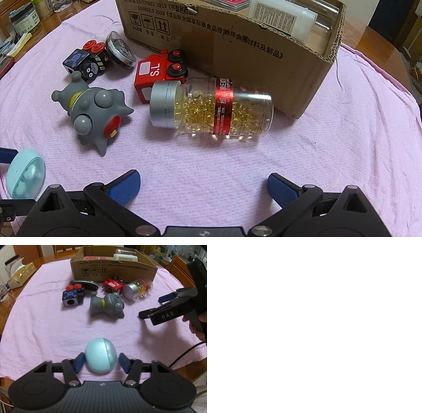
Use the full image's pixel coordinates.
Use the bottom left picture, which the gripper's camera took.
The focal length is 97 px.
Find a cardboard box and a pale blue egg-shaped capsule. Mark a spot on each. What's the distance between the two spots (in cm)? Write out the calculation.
Cardboard box: at (116, 270), depth ≈ 22.3 cm
Pale blue egg-shaped capsule: at (101, 355), depth ≈ 13.7 cm
Offset across the image ≈ 20.3 cm
Depth offset = 22.3 − 13.7 = 8.6 cm
Straight-line distance = √(offset across the image² + depth offset²) = √(20.3² + 8.6²) = 22.0 cm
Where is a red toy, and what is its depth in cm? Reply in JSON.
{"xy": [113, 285], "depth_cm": 21.4}
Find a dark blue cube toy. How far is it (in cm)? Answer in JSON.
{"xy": [72, 296], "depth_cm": 19.2}
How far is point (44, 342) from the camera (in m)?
0.168
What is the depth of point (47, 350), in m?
0.162
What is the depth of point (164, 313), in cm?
12.2
